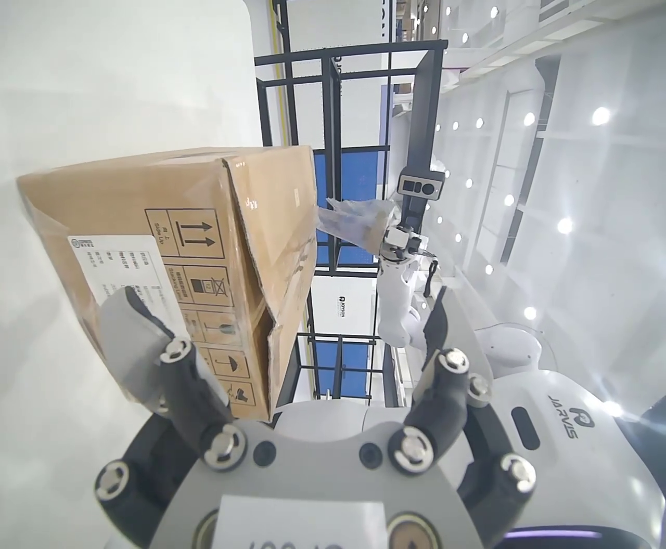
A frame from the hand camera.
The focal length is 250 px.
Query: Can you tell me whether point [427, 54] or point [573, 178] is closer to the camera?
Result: point [427, 54]
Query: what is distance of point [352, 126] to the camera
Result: 265.5 centimetres
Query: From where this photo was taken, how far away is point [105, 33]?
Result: 20.5 centimetres
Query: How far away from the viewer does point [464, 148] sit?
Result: 554.6 centimetres
